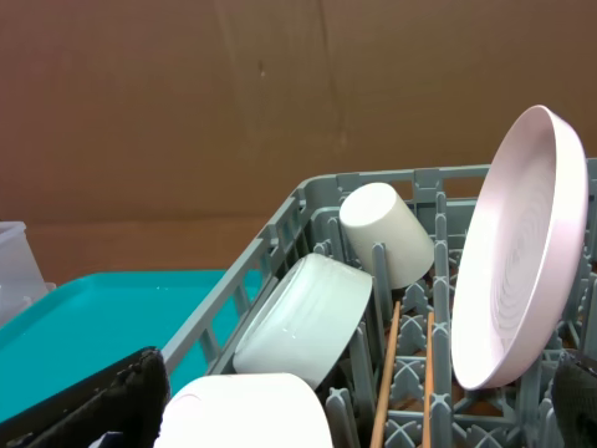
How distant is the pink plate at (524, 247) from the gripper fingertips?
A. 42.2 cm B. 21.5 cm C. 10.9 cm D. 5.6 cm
B

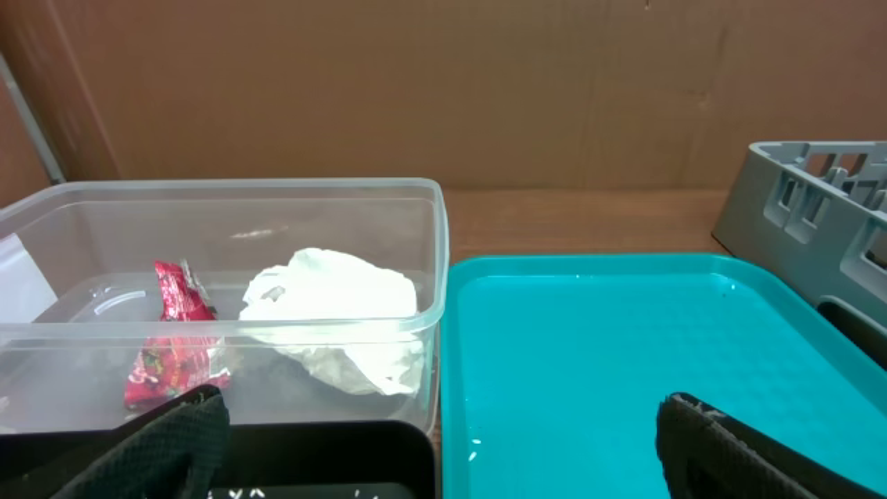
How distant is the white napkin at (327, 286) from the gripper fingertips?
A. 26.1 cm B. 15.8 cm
A

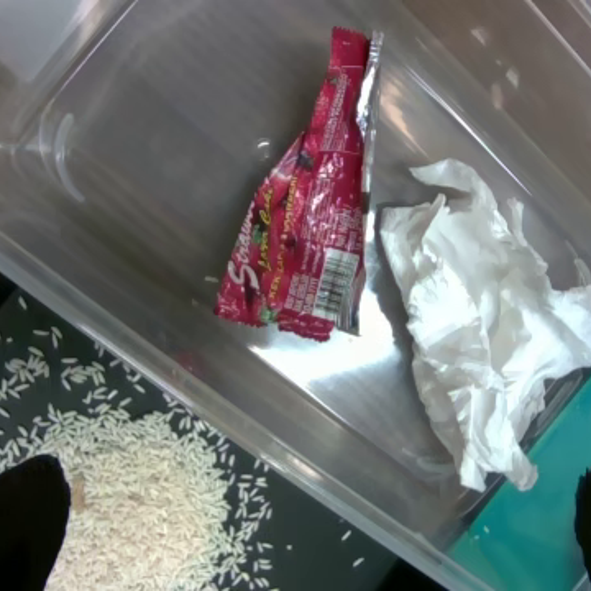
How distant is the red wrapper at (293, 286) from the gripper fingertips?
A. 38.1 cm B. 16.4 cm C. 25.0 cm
B

